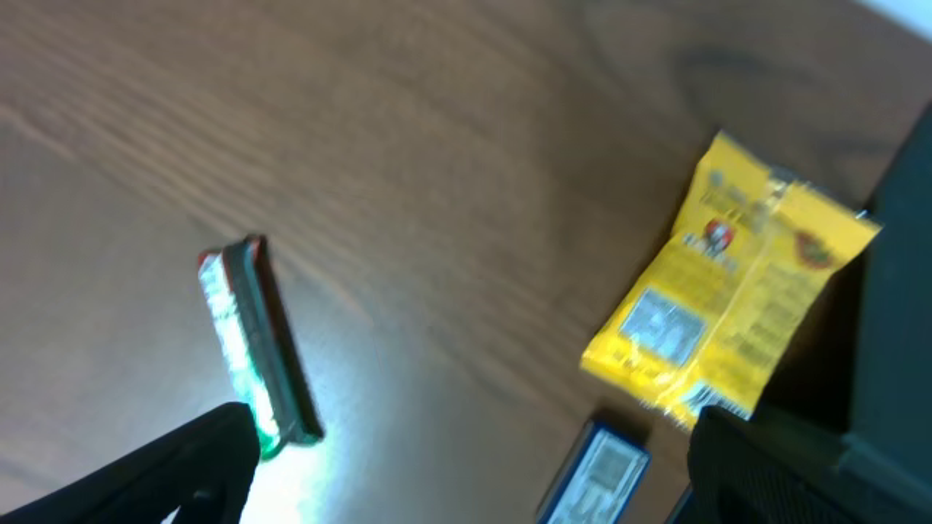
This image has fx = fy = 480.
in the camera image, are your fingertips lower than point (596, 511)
no
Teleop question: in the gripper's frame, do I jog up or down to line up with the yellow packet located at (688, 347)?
down
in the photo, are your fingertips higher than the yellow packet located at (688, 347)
no
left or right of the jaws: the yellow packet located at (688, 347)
right
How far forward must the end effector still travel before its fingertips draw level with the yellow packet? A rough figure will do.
16 cm
